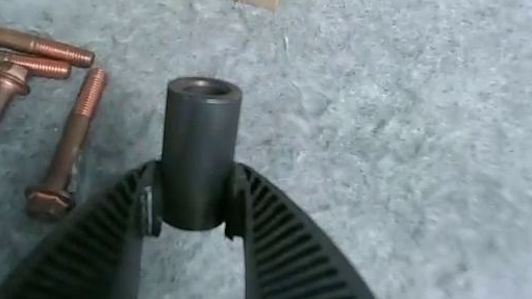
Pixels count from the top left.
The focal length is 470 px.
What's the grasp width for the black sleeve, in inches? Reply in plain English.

In reality, the black sleeve is 0.7 inches wide.

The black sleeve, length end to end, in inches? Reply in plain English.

Taking its longest dimension, the black sleeve measures about 1.5 inches.

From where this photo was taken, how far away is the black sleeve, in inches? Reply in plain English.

From the lens, the black sleeve is about 4.4 inches away.

